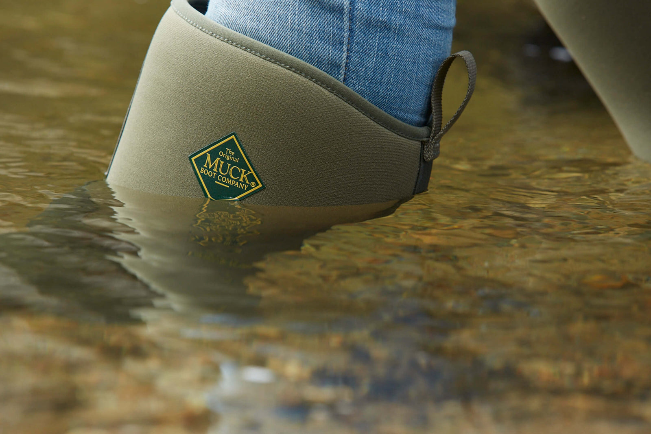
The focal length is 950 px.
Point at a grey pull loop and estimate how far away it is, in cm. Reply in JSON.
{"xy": [438, 102], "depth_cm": 52.0}
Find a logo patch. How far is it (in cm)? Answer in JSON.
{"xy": [225, 170], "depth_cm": 48.0}
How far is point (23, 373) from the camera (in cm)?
33.9
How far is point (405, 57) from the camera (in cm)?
49.5
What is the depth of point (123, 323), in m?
0.37
